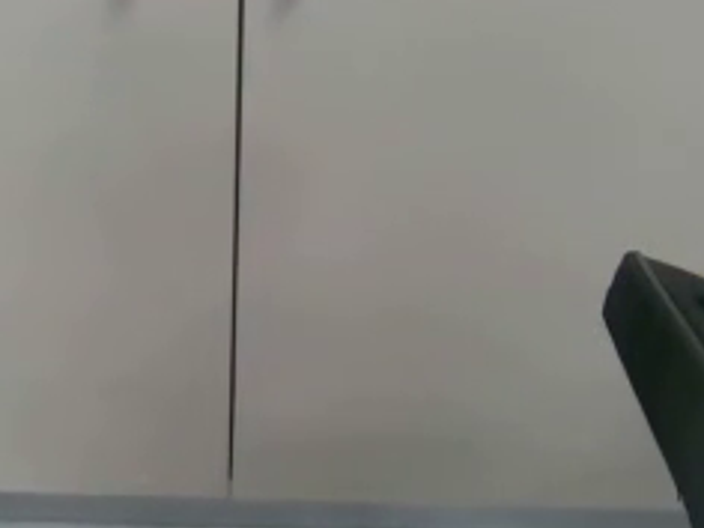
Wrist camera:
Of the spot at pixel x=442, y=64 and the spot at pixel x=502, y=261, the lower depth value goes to the spot at pixel x=442, y=64.
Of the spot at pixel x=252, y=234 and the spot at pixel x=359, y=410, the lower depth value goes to the spot at pixel x=252, y=234.
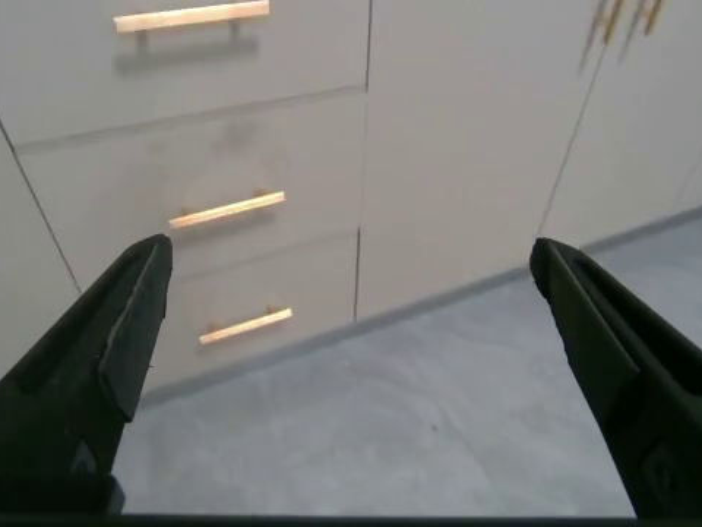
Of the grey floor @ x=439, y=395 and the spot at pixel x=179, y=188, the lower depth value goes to the spot at pixel x=179, y=188.
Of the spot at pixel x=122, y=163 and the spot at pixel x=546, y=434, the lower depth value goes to the spot at pixel x=122, y=163.
